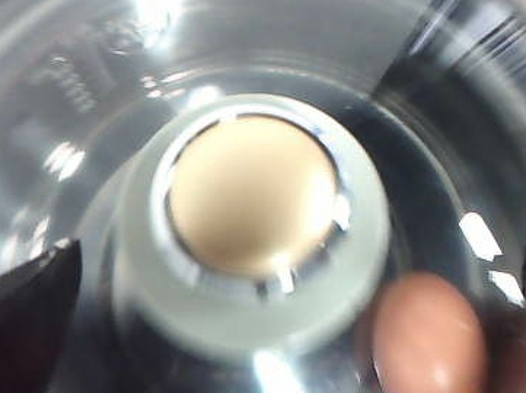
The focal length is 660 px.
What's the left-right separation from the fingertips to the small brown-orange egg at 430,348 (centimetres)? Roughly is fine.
About 5cm to the right.

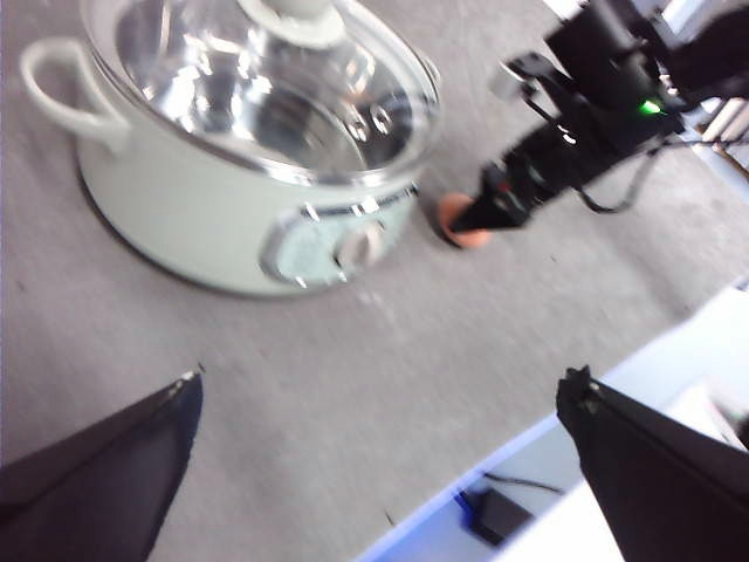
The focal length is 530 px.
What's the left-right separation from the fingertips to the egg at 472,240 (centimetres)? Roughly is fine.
About 9cm to the right.

